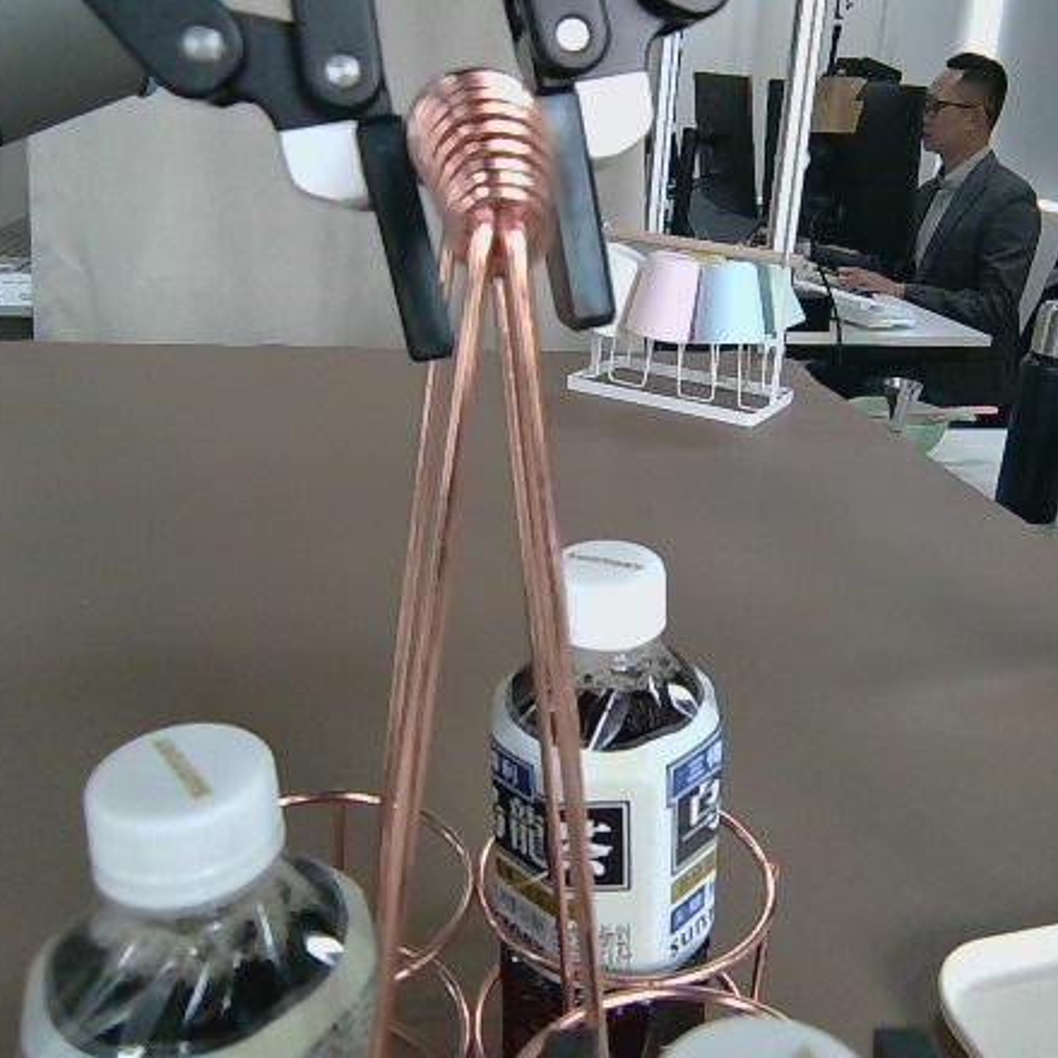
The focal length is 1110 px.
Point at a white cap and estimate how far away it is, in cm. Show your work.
Pixel: (186, 823)
Endpoints: (169, 729), (197, 903)
Apparent span = sqrt((197 - 169)^2 + (903 - 729)^2) = 176 px
Actual span: about 3.1 cm
Depth = focal length * actual span / apparent span = 1110 * 3.1 / 176 = 19.6 cm
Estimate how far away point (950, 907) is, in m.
0.492
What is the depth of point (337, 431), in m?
1.046
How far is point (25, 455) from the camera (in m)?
0.922
